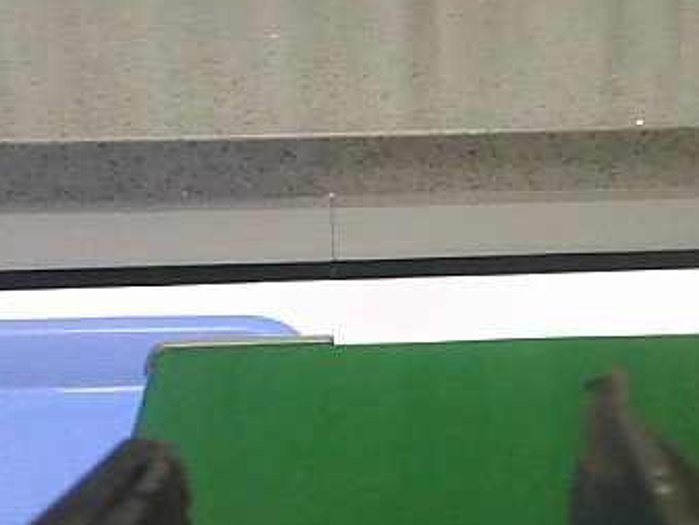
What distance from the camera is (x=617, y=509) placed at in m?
0.101

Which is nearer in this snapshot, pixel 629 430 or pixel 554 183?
pixel 629 430

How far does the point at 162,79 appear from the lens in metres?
0.656

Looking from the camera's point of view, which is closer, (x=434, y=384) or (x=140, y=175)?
(x=434, y=384)

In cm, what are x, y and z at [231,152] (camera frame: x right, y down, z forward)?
(-6.6, -6.2, 57.4)

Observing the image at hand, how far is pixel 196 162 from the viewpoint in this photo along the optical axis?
1.895ft

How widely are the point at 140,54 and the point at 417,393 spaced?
394 millimetres

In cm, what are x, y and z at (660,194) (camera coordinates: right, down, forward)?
(18.3, -4.0, 59.2)

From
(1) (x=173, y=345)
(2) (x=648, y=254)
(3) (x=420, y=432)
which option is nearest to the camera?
(3) (x=420, y=432)

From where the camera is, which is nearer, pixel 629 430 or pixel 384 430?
pixel 629 430

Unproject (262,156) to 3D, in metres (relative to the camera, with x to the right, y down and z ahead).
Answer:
(-0.049, -0.060, 0.576)

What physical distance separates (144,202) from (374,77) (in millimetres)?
173

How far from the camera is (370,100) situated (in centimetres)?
62.3

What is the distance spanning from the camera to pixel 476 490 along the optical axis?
356 millimetres

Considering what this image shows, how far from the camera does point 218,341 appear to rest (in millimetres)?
441

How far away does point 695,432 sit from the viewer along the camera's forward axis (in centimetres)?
37.9

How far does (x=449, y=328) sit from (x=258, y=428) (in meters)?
0.206

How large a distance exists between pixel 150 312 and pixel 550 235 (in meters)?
0.240

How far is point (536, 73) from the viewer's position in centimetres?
66.9

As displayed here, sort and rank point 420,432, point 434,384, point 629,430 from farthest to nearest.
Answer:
point 434,384 > point 420,432 > point 629,430

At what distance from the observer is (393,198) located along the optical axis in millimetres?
593

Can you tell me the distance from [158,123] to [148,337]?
5.55 inches

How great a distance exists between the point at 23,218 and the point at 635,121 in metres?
0.360
